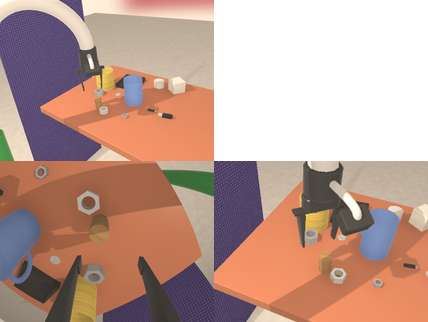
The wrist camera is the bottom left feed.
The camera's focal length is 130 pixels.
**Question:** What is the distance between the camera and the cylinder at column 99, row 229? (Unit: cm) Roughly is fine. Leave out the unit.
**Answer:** 17

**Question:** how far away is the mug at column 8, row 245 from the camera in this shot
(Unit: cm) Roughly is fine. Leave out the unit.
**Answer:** 13

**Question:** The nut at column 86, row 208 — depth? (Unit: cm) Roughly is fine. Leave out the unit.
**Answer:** 19

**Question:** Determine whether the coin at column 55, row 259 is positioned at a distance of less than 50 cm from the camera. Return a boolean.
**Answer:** True

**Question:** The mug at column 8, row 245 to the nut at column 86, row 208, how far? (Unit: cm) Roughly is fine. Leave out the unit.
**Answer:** 12

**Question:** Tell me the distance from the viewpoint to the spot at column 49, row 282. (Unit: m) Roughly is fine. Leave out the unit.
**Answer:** 0.26

